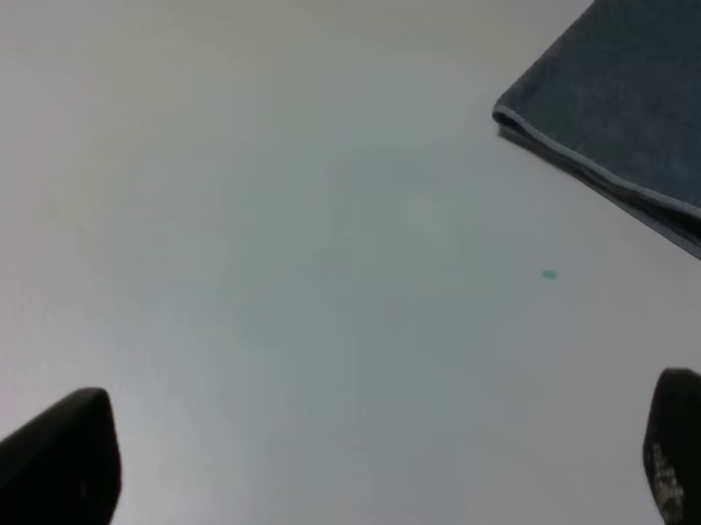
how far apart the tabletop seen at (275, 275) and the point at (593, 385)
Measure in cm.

19 cm

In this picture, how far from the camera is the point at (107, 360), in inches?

15 in

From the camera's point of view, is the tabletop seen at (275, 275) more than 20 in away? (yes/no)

No

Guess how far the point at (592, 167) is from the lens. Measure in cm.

43 cm

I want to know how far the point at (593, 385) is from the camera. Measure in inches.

15 in

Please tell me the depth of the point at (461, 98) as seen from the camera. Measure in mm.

486 mm

